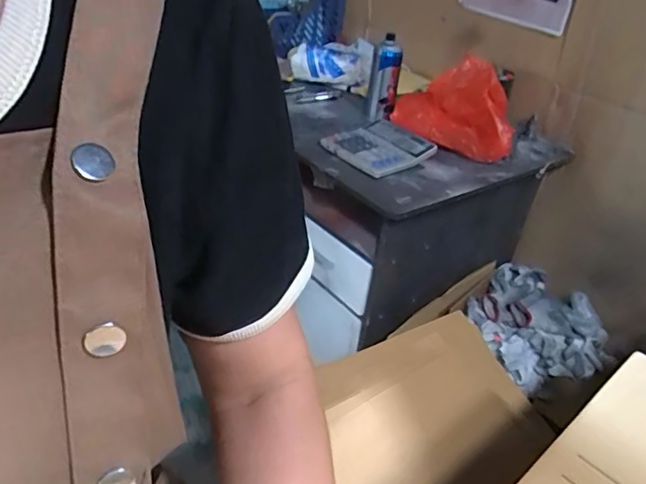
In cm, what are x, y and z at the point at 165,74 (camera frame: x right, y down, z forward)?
(-6.2, -6.6, 21.4)

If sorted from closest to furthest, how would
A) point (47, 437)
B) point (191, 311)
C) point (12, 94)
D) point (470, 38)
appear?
1. point (12, 94)
2. point (47, 437)
3. point (191, 311)
4. point (470, 38)

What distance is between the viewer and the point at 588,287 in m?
1.33

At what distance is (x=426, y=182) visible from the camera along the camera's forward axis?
101.4 centimetres

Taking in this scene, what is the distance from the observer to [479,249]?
1.34 m

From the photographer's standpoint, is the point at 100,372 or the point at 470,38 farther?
the point at 470,38

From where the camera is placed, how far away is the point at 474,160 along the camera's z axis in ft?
3.73

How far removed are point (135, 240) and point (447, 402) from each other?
0.92m

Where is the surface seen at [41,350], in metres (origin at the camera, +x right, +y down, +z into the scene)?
(-0.100, 0.039, 0.198)

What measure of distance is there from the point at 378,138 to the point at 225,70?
2.962 ft

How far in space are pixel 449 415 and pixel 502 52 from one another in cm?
105.4

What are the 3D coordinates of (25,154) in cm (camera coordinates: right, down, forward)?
(-10.0, -3.0, 18.6)

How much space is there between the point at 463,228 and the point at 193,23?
3.461 ft

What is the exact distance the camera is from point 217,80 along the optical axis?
221 mm

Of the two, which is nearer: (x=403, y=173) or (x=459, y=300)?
(x=403, y=173)

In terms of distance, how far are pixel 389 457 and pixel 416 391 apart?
146 mm

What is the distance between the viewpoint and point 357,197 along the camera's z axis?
993mm

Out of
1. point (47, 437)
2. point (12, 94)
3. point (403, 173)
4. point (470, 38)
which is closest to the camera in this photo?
point (12, 94)

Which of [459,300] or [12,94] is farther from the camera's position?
[459,300]

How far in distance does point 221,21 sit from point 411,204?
0.75 m

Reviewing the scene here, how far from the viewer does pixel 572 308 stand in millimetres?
1304

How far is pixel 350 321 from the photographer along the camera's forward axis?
3.661 ft

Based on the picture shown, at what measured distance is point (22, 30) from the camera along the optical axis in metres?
0.18
